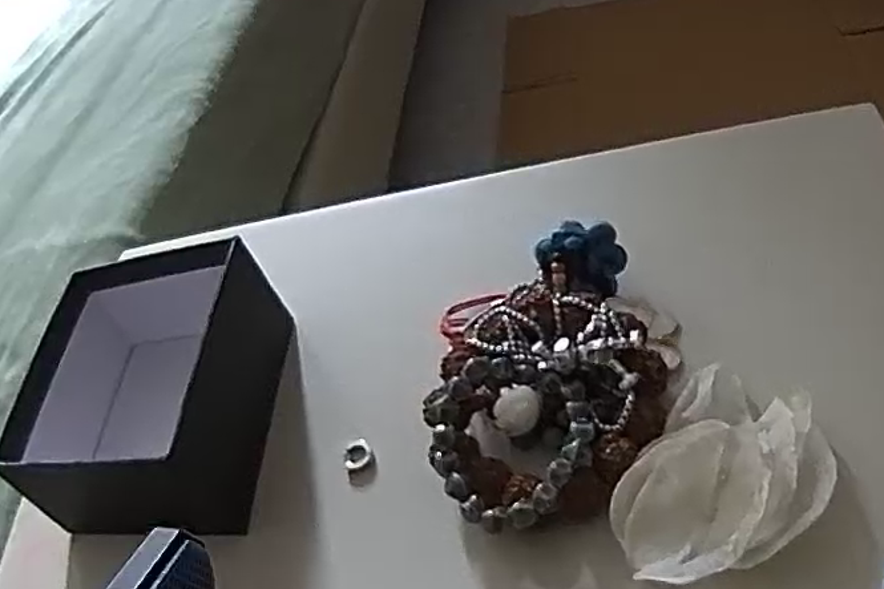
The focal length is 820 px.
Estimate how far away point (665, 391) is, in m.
0.31
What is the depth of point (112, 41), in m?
0.74
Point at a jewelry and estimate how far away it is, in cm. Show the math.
Pixel: (554, 364)
Opposite edges: (427, 425), (647, 343)
Size in pixels = √((647 - 427)² + (425 - 343)²) = 235 px
True size ≈ 8.4 cm
Distance = focal length · true size / size in pixels = 820 · 8.4 / 235 = 29.3 cm
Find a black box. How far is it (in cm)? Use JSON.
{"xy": [141, 412], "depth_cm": 36.9}
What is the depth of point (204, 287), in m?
0.37
